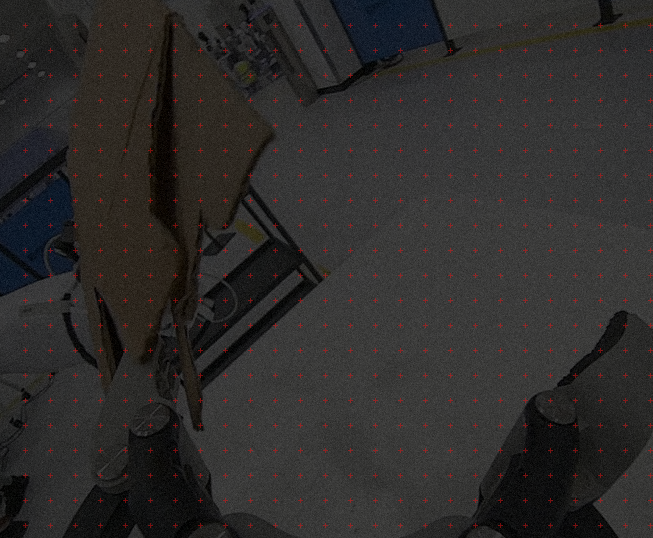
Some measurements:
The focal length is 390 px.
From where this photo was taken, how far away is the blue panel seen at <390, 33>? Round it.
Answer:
Looks like 13 ft.
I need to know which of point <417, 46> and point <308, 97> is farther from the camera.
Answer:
Point <308, 97>, by depth.
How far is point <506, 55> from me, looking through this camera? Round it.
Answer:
Close to 9 ft.
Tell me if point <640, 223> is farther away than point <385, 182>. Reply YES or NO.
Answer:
NO.
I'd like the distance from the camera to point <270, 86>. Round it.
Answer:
Roughly 18 ft.
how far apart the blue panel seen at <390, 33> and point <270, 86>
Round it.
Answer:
They're about 7 ft apart.
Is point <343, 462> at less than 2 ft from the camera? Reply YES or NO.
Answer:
YES.
